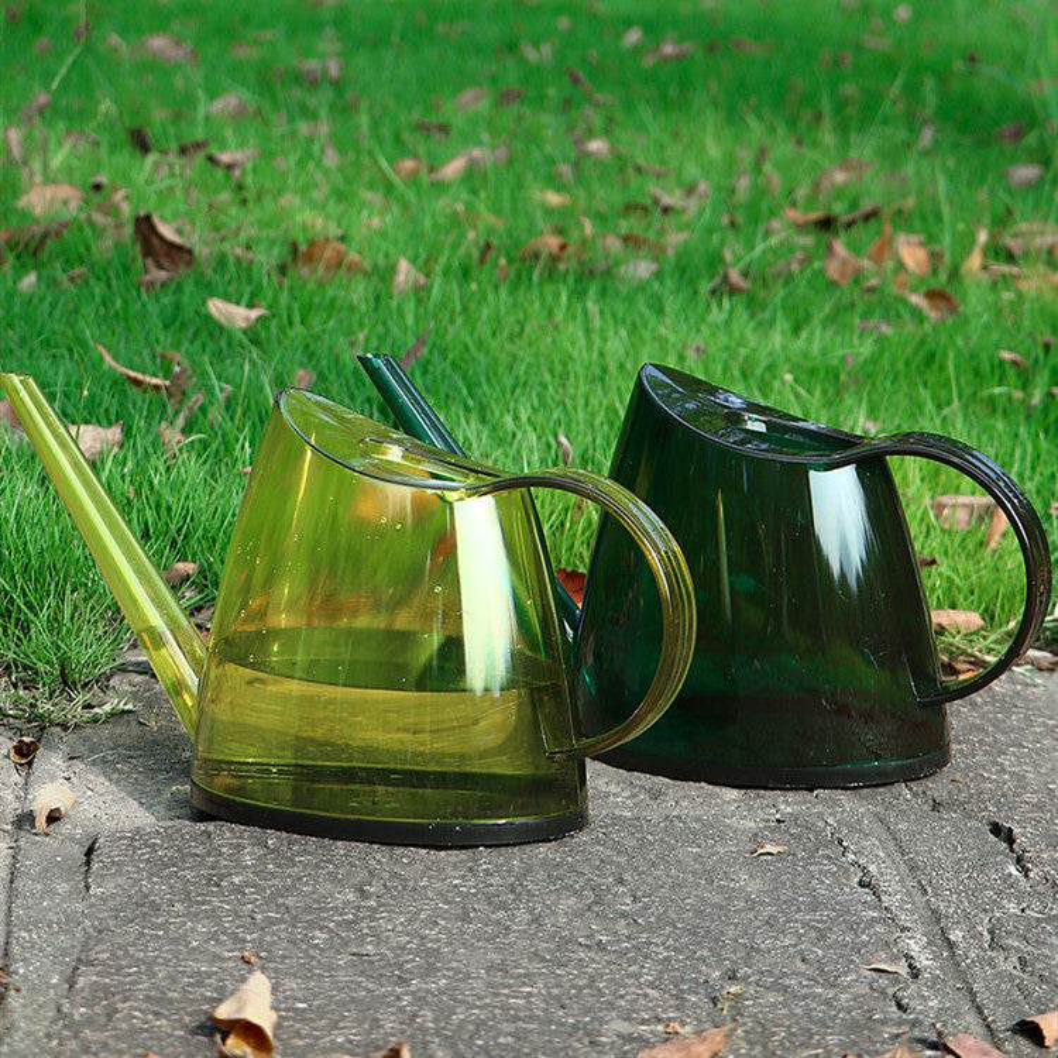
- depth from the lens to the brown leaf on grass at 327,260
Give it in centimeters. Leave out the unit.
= 152
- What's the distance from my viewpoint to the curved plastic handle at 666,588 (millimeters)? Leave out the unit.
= 783
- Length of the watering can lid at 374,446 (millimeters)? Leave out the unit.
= 87
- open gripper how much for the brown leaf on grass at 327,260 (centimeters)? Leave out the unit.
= 3
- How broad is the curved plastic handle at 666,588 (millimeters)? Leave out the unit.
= 76
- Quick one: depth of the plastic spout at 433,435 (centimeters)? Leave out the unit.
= 92
